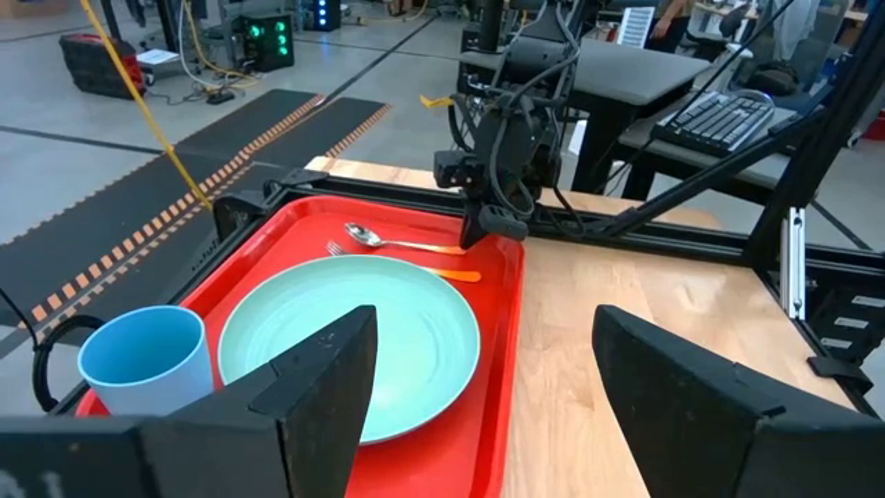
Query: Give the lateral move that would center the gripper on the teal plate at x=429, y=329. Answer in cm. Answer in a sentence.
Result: That's 3.0 cm to the left.
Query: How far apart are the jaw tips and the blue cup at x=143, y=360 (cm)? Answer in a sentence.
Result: I'd put it at 35.3 cm.
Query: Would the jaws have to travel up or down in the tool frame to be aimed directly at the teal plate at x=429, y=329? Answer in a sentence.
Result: In the gripper frame, pointing straight at the teal plate at x=429, y=329 requires the gripper to move down.
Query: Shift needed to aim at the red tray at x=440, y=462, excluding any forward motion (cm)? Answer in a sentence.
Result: Shift it 1.6 cm to the left and 23.5 cm down.
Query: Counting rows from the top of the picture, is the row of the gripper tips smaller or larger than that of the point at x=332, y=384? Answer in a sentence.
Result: The row number is smaller for the gripper tips.
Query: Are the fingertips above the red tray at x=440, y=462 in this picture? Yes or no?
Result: Yes.
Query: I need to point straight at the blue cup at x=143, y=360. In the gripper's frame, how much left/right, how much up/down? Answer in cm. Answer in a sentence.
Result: In the gripper's frame, pointing the fingers straight at the blue cup at x=143, y=360 calls for a shift of 25.0 cm to the left and 14.3 cm down.
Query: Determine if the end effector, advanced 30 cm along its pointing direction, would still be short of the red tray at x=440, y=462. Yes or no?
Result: No.
